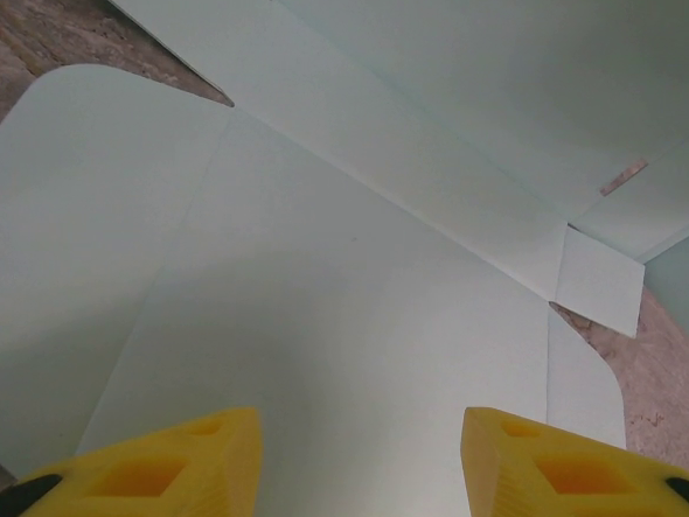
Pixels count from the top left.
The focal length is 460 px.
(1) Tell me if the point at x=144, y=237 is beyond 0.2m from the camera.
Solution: no
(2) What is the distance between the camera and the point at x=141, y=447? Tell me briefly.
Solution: 0.073m or so.
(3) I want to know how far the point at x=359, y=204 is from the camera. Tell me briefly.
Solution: Estimated at 0.144m.
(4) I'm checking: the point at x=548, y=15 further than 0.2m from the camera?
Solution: no
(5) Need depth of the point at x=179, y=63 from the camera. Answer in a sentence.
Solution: Its depth is about 0.123m.
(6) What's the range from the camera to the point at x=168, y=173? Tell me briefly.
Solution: Estimated at 0.112m.
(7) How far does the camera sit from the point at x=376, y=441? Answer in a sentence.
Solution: The point at x=376, y=441 sits about 0.122m away.
